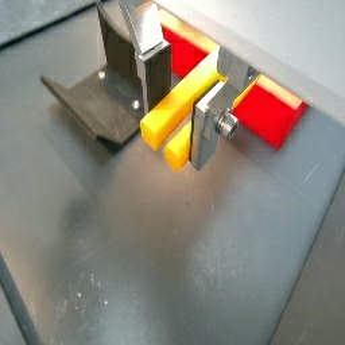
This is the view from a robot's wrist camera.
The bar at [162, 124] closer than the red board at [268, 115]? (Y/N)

Y.

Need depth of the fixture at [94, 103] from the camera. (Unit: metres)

0.29 metres.

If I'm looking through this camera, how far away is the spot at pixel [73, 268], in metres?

0.19 metres.

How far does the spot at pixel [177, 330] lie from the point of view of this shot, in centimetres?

17 centimetres.

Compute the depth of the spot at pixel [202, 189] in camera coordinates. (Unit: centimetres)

23 centimetres.

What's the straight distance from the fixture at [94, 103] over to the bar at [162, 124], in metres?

0.18 metres.

